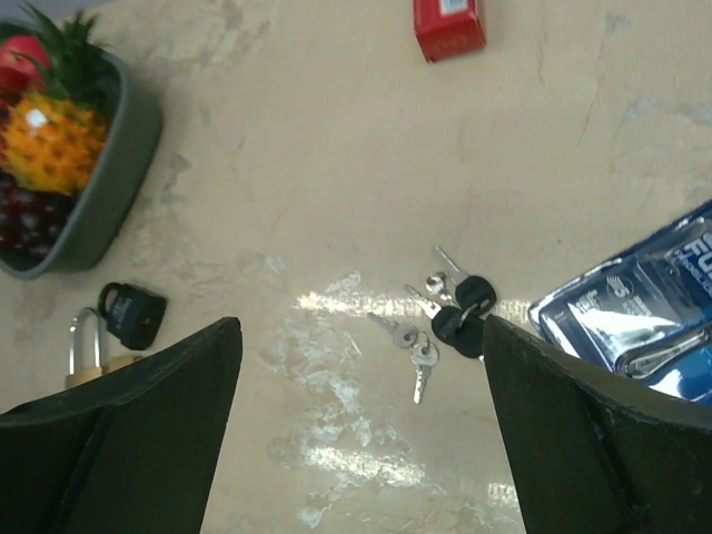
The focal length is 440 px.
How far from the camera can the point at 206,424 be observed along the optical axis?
117mm

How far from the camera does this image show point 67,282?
0.509m

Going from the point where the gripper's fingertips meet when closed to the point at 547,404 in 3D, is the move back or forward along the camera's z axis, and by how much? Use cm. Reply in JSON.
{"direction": "back", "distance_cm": 5.3}

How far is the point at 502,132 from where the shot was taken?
0.333 m

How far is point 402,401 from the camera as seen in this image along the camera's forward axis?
1.082 ft

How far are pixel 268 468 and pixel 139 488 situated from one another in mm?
310

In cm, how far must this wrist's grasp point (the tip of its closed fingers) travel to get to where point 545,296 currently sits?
19.8

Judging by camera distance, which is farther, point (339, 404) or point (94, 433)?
point (339, 404)

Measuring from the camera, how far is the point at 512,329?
4.94 inches

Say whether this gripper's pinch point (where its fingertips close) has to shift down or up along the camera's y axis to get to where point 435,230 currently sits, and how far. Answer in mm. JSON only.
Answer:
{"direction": "up", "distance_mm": 51}

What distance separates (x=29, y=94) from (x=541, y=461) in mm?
539

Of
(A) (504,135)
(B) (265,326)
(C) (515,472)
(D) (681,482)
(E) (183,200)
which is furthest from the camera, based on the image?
(E) (183,200)

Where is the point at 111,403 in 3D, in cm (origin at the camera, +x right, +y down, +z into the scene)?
(-4.4, 2.3, 7.6)

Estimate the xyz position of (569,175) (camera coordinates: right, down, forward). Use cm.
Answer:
(14.5, -7.0, 30.9)

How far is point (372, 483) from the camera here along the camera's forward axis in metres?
0.328

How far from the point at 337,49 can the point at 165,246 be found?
0.861ft

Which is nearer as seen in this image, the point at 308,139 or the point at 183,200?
the point at 308,139

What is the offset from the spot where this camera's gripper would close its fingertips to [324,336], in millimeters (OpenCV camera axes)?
(-32, 34, 215)

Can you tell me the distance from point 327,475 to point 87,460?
1.004ft

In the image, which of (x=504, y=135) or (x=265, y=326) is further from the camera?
(x=265, y=326)

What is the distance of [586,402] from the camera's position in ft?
0.263

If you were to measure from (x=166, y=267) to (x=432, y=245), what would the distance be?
27.9 cm

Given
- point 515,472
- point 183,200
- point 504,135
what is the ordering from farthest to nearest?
point 183,200, point 504,135, point 515,472

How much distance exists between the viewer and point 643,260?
0.278 metres

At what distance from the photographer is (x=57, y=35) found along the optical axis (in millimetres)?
422

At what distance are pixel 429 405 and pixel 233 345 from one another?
0.709 feet

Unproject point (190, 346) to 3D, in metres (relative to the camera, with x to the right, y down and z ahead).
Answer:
(-0.045, 0.019, 0.112)
